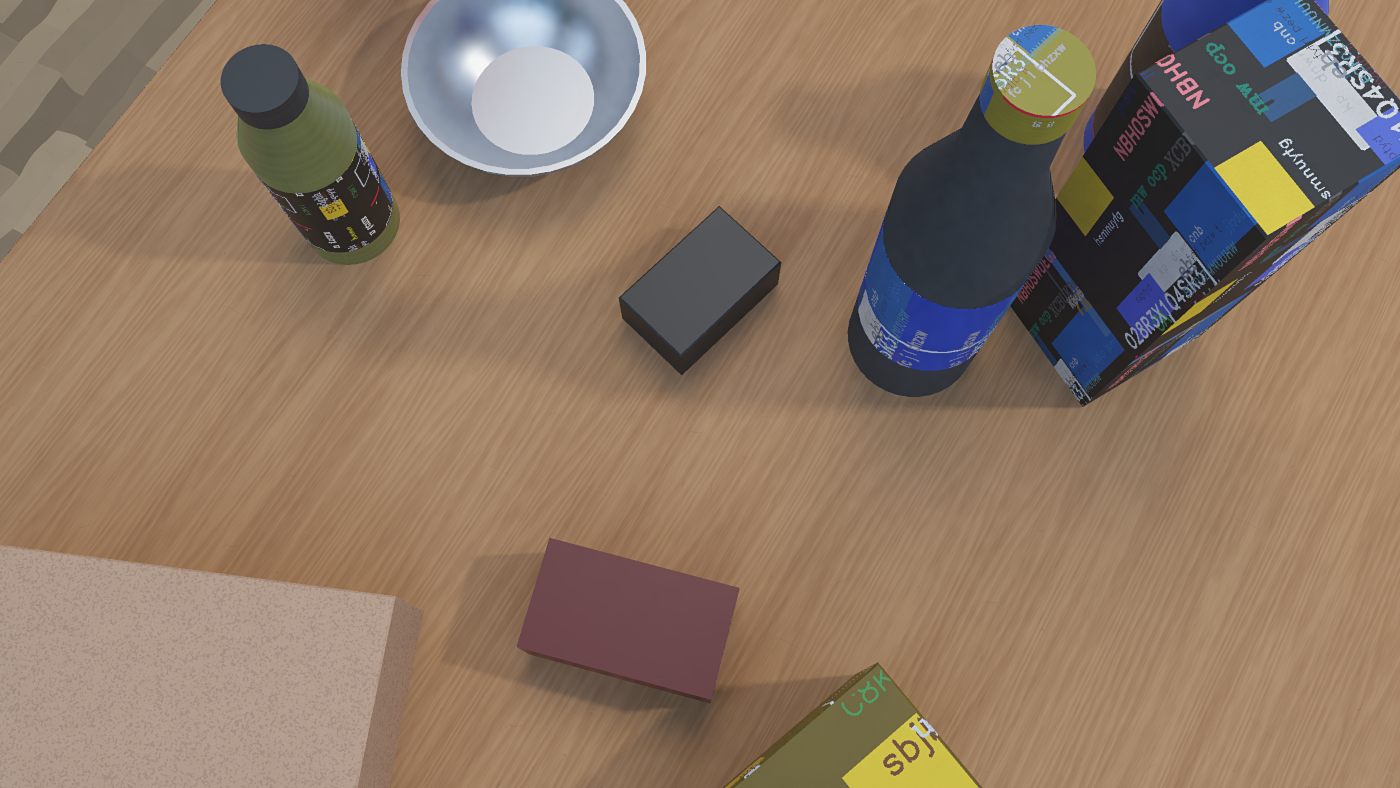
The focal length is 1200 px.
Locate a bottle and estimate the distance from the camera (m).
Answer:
(309, 156), 0.489 m

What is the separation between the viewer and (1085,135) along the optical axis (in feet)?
1.959

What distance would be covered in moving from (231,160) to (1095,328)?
419mm

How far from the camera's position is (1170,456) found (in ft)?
1.815

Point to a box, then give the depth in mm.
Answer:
(1206, 189), 392 mm

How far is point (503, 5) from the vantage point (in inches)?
23.65

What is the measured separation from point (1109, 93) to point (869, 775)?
332 millimetres

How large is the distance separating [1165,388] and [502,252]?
321 mm

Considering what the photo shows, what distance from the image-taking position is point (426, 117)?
57.2 cm

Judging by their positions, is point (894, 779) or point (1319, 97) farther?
point (894, 779)

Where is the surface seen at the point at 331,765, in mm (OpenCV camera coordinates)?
(-142, 143, 464)

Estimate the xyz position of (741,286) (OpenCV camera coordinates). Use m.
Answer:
(0.019, -0.049, 0.547)

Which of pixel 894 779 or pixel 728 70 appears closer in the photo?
pixel 894 779

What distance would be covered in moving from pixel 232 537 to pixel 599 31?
11.74 inches

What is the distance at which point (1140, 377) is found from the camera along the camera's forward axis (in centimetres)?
56.4

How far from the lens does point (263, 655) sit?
0.476 metres

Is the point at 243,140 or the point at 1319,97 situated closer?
the point at 1319,97

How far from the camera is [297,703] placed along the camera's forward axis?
0.471 m

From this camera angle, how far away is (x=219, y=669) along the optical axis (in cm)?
47.4
